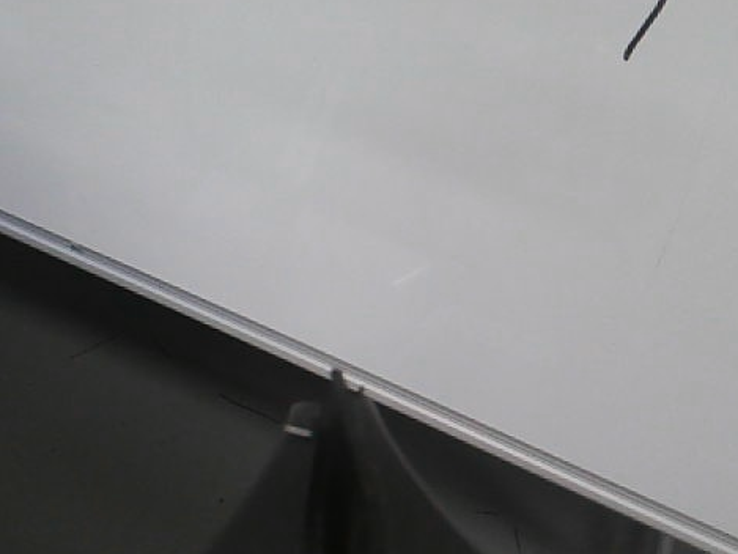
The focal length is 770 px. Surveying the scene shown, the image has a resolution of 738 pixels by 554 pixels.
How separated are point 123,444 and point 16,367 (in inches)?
8.63

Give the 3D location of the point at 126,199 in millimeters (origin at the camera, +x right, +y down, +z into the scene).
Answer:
(-160, -51, 502)

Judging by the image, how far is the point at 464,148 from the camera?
0.425 metres

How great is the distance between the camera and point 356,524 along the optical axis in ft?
0.270

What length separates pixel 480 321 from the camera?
46.6 centimetres

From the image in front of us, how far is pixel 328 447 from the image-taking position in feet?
0.317

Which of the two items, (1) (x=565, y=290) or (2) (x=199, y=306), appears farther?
(2) (x=199, y=306)

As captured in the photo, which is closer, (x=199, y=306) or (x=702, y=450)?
(x=702, y=450)

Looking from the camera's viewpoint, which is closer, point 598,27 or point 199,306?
point 598,27

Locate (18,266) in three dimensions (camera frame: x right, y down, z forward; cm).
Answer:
(-59.2, -1.7, 128.1)

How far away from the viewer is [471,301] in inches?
18.18

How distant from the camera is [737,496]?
46.4 cm

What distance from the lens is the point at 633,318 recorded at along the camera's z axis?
1.439 ft

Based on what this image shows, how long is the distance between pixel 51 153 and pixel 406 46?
25.2 cm

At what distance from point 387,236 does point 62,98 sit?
0.228 m

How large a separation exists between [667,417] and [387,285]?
0.573 ft

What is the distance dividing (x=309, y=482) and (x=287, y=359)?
0.435m

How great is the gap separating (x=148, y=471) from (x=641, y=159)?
92.8cm

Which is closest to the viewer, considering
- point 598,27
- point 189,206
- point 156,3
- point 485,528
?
point 598,27

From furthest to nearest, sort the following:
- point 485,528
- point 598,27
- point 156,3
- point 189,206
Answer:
point 485,528 → point 189,206 → point 156,3 → point 598,27

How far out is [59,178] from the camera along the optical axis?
20.08 inches

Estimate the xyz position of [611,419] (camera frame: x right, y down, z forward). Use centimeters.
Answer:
(14.0, 8.3, 46.7)

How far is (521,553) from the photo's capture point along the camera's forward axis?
1.125 metres
